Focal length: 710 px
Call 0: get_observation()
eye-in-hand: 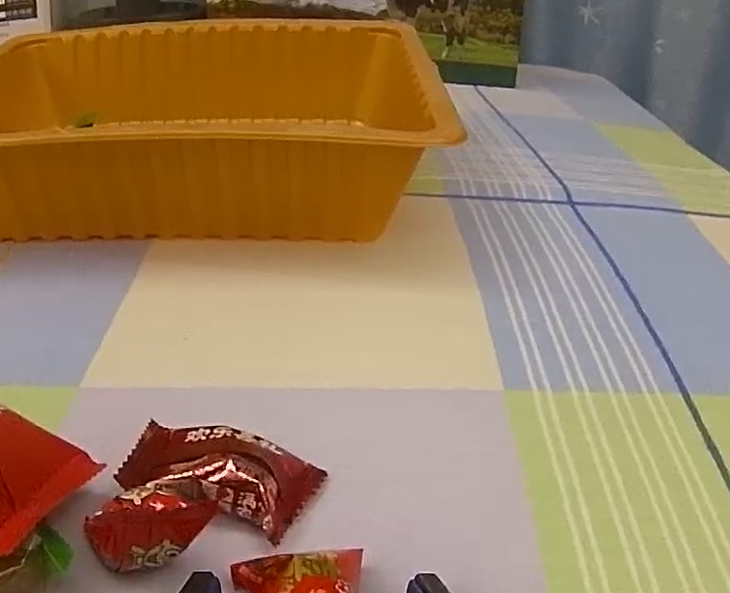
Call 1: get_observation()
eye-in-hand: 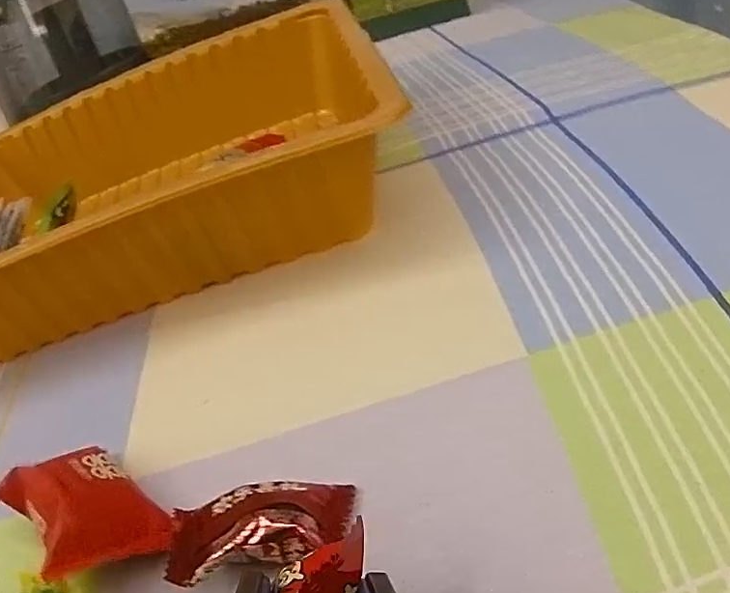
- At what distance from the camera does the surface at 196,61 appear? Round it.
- Around 44 centimeters.
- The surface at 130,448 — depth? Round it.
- Around 25 centimeters.
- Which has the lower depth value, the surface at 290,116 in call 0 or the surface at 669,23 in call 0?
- The surface at 290,116 in call 0.
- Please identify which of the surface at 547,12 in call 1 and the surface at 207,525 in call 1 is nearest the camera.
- The surface at 207,525 in call 1.
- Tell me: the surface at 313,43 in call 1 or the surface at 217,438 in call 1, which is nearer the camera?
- The surface at 217,438 in call 1.
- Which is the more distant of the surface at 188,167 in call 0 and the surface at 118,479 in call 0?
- The surface at 188,167 in call 0.
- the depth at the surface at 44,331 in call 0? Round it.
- Around 27 centimeters.
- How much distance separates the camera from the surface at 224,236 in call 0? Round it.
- Around 33 centimeters.
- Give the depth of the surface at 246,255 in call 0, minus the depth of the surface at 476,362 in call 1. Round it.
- 8 centimeters.
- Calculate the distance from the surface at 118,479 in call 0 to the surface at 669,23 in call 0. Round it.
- Around 79 centimeters.
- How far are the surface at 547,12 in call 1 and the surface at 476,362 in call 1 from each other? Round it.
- Around 43 centimeters.
